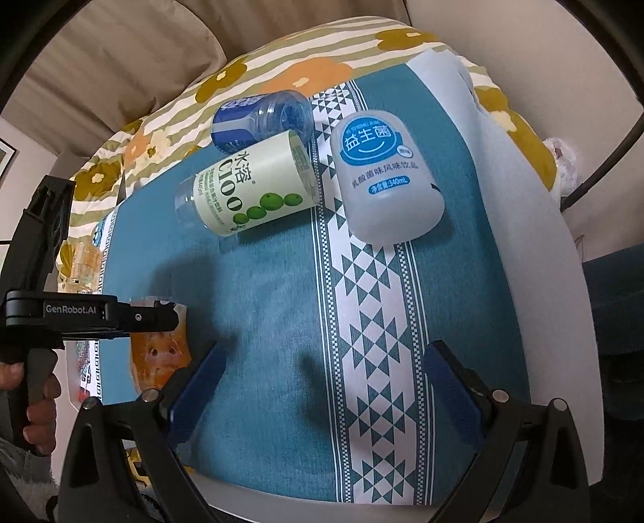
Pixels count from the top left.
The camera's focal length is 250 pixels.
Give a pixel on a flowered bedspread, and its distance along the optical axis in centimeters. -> 281,76, 58.0 cm
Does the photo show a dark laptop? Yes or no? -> no
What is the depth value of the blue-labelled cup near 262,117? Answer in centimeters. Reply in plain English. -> 17.0 cm.
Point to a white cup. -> 386,177
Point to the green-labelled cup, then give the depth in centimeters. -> 250,188, 15.4 cm
